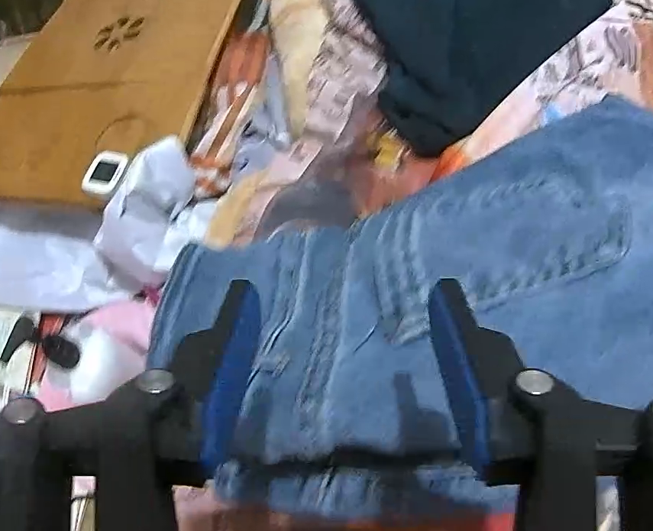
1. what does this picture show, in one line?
A black gripper with blue finger pads over blue denim clothing, with a dark garment and other clutter on a patterned fabric.
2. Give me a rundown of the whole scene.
A two-fingered black gripper with blue pads is positioned over blue denim clothing on a colourful patterned fabric. A dark garment lies behind the denim. On the left there's a brown wooden-looking panel, crumpled white material, a small white device and something pink and white.
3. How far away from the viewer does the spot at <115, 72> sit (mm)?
497 millimeters.
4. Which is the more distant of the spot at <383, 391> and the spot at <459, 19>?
The spot at <459, 19>.
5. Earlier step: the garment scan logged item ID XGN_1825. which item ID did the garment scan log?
The garment scan logged item ID XGN_1825.
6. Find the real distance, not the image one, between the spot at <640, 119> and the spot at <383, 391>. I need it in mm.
249 millimeters.
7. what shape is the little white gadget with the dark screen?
rectangular with rounded corners
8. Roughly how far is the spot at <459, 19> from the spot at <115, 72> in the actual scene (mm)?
411 millimeters.
